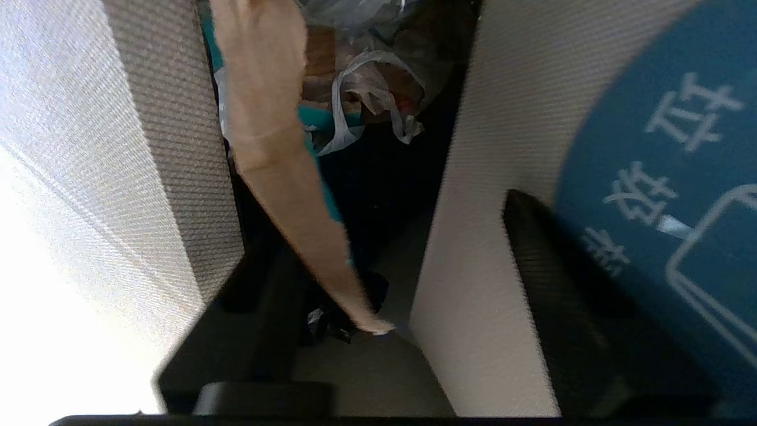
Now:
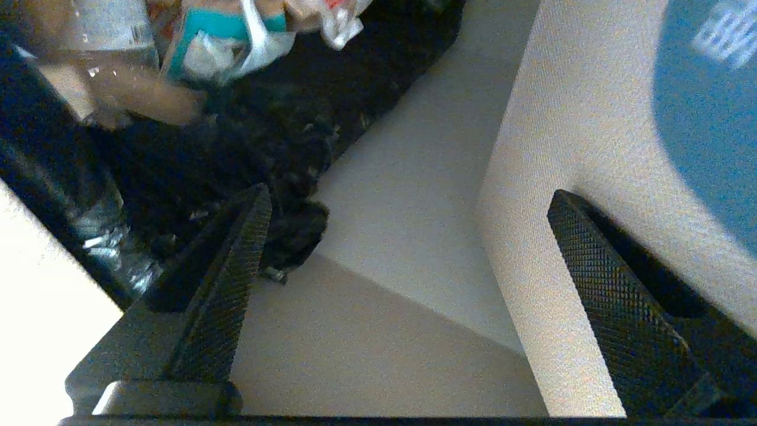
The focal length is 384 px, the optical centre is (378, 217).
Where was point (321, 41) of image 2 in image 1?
[387, 135]
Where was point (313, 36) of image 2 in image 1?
[381, 130]
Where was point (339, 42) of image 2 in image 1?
[405, 141]
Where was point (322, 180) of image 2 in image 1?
[377, 255]
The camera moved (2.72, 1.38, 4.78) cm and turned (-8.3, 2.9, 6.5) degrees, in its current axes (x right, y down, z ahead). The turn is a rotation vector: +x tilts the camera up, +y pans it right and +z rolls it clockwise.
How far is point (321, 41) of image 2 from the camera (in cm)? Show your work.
Same point in image 1: (387, 135)
Lens distortion: small
Without the rotation = (387, 135) rotated by (8.3, -2.9, -6.5) degrees = (355, 75)
Parallax in x = 355 − 321 = 34 px
Pixels from centre = 355 − 378 = -23 px
Depth = (focal length × move right − pixels from centre × move ahead) / parallax = (384 × 2.72 − (-23) × 4.78) / 34 = (1044.48 − (-109.94)) / 34 = 1154.42 / 34 = 34.0 cm
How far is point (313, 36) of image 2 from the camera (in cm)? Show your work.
Same point in image 1: (381, 130)
Lens distortion: small
Without the rotation = (381, 130) rotated by (8.3, -2.9, -6.5) degrees = (348, 70)
Parallax in x = 348 − 313 = 35 px
Pixels from centre = 348 − 378 = -30 px
Depth = (focal length × move right − pixels from centre × move ahead) / parallax = (384 × 2.72 − (-30) × 4.78) / 35 = (1044.48 − (-143.4)) / 35 = 1187.88 / 35 = 33.9 cm
